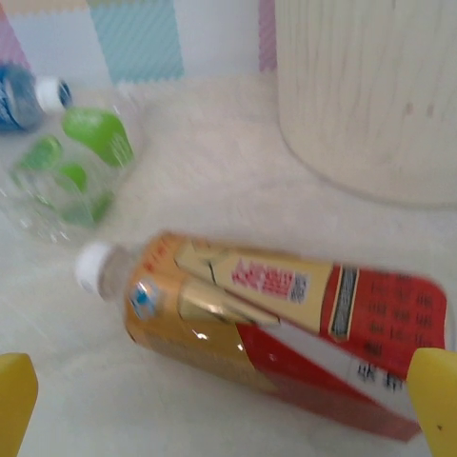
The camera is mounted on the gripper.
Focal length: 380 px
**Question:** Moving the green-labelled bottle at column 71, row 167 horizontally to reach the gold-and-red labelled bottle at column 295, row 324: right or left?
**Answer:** right

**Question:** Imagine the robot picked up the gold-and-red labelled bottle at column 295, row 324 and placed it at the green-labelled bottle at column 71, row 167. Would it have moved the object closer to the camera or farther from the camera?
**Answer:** farther

